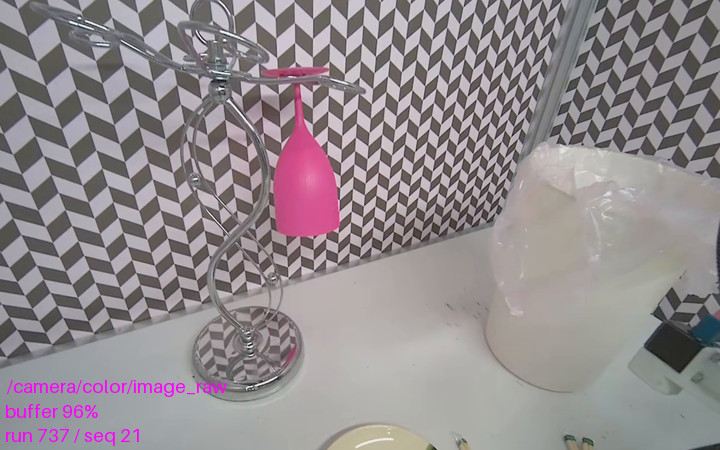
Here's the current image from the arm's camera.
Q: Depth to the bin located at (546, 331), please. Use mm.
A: 429mm.
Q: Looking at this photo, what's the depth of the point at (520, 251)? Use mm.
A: 407mm.
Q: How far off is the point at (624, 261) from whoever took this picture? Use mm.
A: 342mm.
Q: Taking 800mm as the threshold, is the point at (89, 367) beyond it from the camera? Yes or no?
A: No.
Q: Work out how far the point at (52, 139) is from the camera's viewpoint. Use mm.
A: 388mm.
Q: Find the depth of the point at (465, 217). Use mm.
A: 812mm.
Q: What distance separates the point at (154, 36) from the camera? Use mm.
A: 402mm.
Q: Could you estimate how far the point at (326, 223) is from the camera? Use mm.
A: 459mm.
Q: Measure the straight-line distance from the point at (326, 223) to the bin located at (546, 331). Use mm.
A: 281mm.
